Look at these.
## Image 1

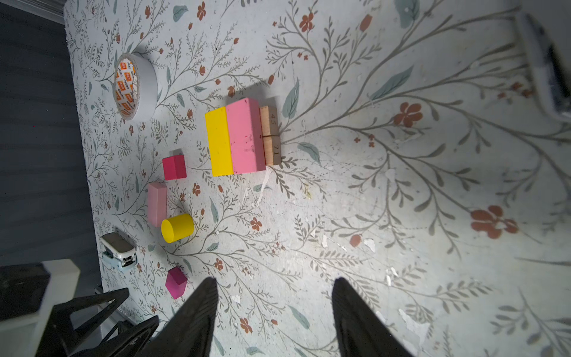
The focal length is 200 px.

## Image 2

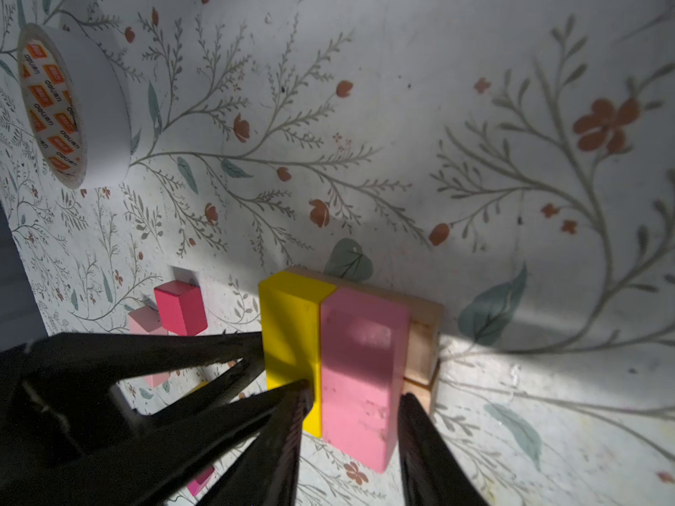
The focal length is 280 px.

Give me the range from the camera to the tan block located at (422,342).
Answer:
about 10.0 centimetres
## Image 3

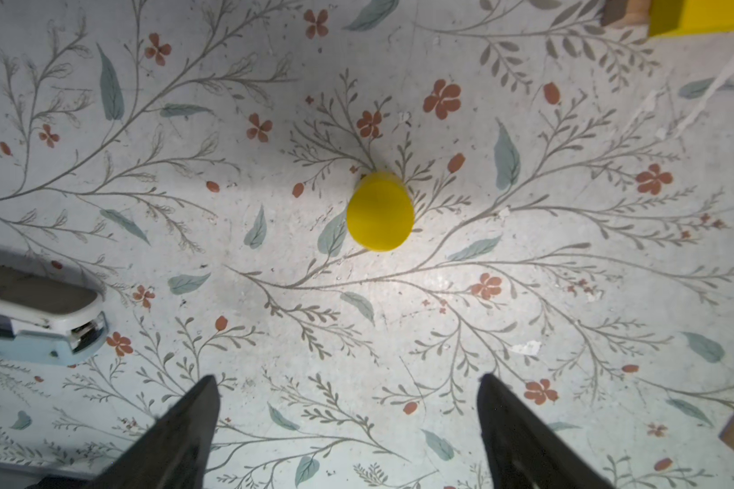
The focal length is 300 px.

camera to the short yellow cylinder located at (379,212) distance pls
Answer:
about 13.2 centimetres
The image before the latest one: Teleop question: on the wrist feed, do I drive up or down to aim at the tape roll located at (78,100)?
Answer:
up
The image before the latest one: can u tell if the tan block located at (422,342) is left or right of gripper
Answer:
right
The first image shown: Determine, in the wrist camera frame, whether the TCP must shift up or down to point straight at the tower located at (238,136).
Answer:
up
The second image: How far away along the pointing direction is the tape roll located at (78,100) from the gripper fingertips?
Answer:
about 11.9 centimetres
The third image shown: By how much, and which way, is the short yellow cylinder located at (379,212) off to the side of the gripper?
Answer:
1.6 centimetres to the right
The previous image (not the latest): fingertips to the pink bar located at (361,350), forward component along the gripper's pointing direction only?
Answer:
about 0.9 centimetres
